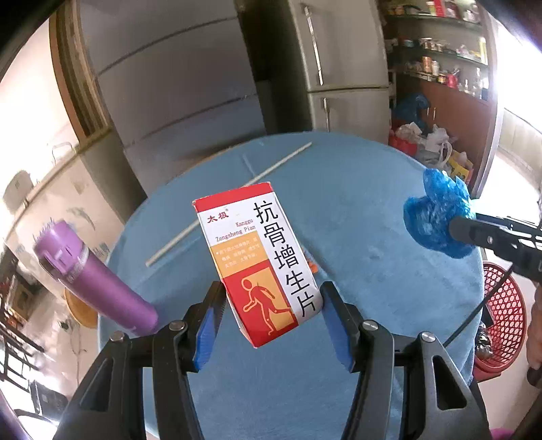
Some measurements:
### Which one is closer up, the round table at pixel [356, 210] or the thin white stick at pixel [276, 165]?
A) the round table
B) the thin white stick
A)

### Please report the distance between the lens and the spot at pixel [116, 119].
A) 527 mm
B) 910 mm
A)

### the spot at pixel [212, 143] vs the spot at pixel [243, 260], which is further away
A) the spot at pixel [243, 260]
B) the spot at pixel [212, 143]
B)

